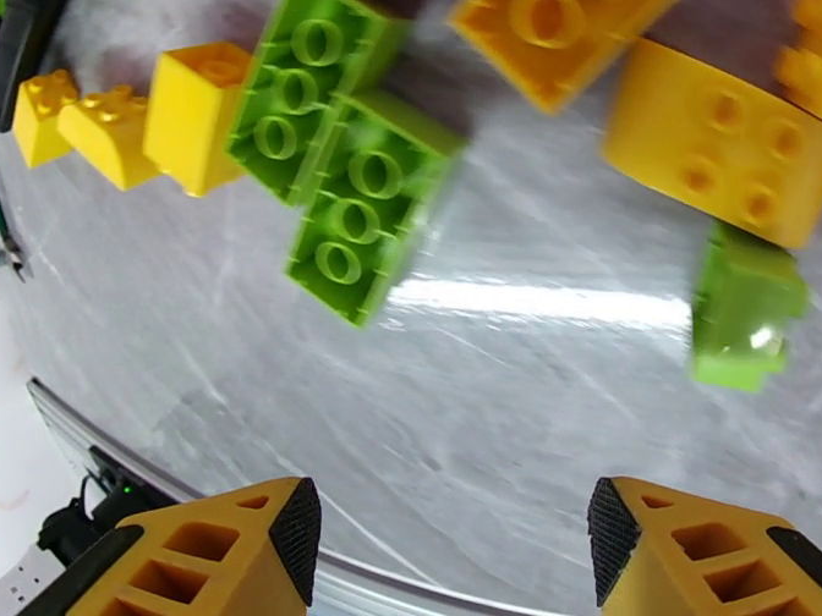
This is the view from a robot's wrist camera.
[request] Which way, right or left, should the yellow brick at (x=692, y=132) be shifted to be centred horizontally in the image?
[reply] left
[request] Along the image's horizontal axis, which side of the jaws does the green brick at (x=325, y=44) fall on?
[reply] left
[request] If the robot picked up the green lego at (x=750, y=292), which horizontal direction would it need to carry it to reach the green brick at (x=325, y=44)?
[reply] left
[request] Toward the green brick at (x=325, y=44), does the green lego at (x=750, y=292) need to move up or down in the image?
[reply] up
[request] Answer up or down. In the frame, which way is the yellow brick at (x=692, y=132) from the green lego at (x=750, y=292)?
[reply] up
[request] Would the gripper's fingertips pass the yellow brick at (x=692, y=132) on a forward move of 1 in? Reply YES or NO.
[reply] NO
